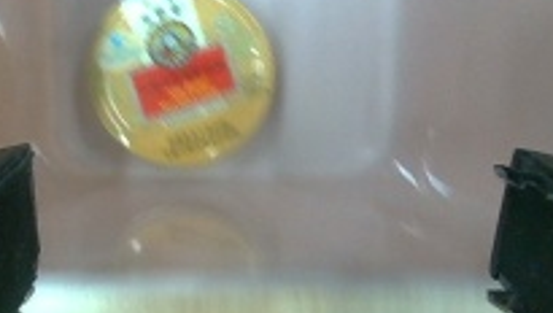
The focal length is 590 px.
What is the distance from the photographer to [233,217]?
25.1cm

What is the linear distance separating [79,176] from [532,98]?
0.19 metres

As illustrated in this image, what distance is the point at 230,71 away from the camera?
8.83 inches

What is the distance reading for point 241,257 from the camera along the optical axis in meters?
0.25

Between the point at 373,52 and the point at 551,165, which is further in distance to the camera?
the point at 373,52

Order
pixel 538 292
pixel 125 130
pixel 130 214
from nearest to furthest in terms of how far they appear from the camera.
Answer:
pixel 538 292
pixel 125 130
pixel 130 214

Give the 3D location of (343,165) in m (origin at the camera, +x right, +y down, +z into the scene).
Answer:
(0.027, 0.004, 0.253)

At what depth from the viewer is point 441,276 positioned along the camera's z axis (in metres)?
0.26

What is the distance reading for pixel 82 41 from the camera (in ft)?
0.77

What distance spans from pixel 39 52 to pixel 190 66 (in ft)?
0.22

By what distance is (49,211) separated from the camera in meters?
0.24

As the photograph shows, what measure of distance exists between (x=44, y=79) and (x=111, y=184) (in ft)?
0.17

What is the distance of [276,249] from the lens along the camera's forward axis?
10.01 inches

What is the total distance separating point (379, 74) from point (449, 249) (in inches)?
3.22

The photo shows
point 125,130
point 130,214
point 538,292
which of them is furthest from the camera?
point 130,214

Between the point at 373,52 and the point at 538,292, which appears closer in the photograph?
the point at 538,292

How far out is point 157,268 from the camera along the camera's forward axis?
250mm

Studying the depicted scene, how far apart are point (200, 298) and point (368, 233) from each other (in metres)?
0.08

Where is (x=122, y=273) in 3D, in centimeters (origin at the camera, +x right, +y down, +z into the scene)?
(-6.7, 5.1, 24.8)

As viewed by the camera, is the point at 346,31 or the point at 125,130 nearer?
the point at 125,130

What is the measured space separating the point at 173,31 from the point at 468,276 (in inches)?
6.43

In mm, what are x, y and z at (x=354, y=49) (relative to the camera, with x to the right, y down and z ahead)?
(31, -44, 248)

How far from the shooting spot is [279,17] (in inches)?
9.57
